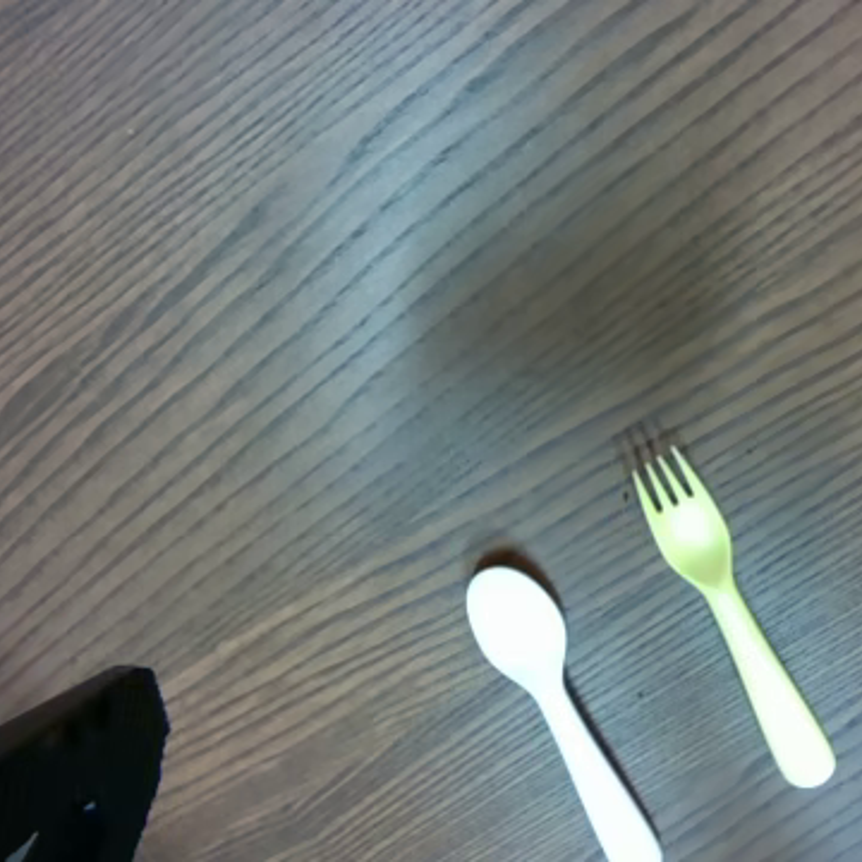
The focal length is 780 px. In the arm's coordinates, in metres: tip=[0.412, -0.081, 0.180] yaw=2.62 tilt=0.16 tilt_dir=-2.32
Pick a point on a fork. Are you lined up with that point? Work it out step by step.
Fork: pixel (688, 527)
Where the gripper would land: (504, 384)
Error right in the picture: about 0.066 m
Error up in the picture: about -0.051 m
Picture right, in the arm's axes = (cos(yaw), sin(yaw)) = (cos(2.62), sin(2.62)) = (-0.867, 0.498)
Picture up, in the arm's axes = (-sin(yaw), cos(yaw)) = (-0.498, -0.867)
Move = error right * picture right + error up * picture up = 0.066 * (-0.867, 0.498) + (-0.051) * (-0.498, -0.867) = (-0.032, 0.077) m
New position = tip + move = (0.412, -0.081) + (-0.032, 0.077) = (0.380, -0.004) m
Length of the move = sqrt((-0.032)^2 + 0.077^2) = 0.083 m
Lined up (within 0.02 m)? 0.083 >= 0.02, so no
